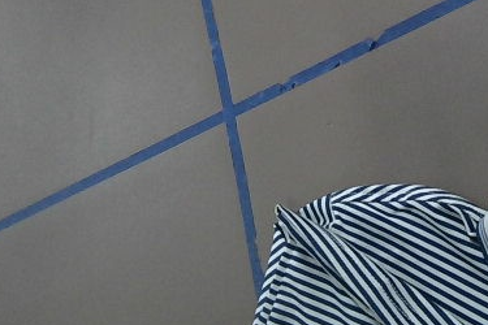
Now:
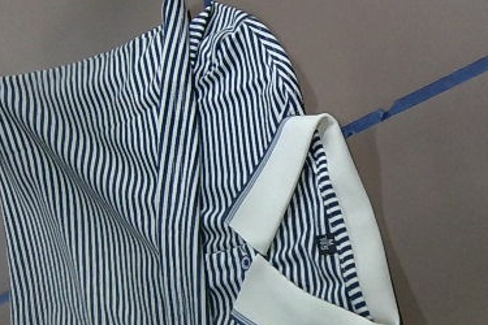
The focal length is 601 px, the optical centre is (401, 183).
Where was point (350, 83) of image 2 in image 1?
[338, 12]
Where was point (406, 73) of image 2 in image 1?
[397, 1]
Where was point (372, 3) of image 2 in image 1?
out of view
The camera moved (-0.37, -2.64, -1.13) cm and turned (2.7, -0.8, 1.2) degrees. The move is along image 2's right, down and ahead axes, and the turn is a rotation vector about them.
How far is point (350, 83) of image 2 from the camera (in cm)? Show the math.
In image 1: (338, 12)
Lens distortion: small
Without the rotation = (338, 12) rotated by (-2.7, 0.8, -1.2) degrees = (344, 44)
Disparity in y = 44 − 83 = -39 px
Pixels from centre = 44 − 183 = -139 px
Depth = (focal length × move down − pixels from centre × move ahead) ÷ disparity = (601 × (-2.64) − (-139) × (-1.13)) ÷ (-39) = (-1586.64 − 157.07) ÷ (-39) = -1743.71 ÷ (-39) = 44.7 cm
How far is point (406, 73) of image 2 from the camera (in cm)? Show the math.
In image 1: (397, 1)
Lens distortion: small
Without the rotation = (397, 1) rotated by (-2.7, 0.8, -1.2) degrees = (402, 32)
Disparity in y = 32 − 73 = -41 px
Pixels from centre = 32 − 183 = -151 px
Depth = (focal length × move down − pixels from centre × move ahead) ÷ disparity = (601 × (-2.64) − (-151) × (-1.13)) ÷ (-41) = (-1586.64 − 170.63) ÷ (-41) = -1757.27 ÷ (-41) = 42.9 cm
